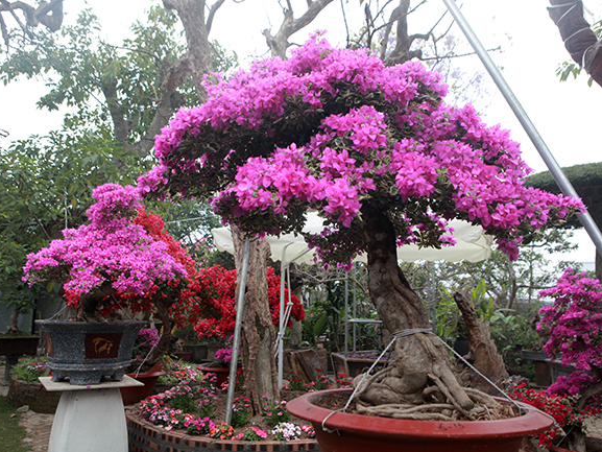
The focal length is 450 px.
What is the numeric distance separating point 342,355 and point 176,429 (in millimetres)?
3645

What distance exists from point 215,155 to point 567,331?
2.89 meters

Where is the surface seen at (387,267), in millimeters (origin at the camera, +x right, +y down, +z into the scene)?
(388, 186, 2009)

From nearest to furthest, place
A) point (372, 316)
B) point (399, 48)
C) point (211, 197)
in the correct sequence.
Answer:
point (211, 197) < point (399, 48) < point (372, 316)

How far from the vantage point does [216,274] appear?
5.21m

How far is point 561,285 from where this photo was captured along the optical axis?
3.46 m

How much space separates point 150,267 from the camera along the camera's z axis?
3268 millimetres

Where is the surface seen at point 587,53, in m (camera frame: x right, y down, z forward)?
(1.30, -0.78, 2.02)

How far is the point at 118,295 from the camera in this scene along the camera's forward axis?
4.01m

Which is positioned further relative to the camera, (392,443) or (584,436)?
(584,436)

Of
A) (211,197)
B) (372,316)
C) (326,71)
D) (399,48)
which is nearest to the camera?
(326,71)

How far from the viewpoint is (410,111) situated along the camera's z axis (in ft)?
6.22

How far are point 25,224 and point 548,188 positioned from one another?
7.12 m

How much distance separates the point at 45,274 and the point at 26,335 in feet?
15.5

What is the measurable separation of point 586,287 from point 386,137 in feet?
8.55

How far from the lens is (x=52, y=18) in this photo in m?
6.87

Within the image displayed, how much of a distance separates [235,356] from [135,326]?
0.75m

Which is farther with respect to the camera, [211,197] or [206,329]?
[206,329]

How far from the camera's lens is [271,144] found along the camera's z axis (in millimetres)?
2034

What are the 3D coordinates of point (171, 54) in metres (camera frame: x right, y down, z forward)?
(-2.47, -3.27, 8.66)

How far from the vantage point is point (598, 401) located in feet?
10.8

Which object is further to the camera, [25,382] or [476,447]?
[25,382]

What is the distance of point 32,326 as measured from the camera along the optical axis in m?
11.9
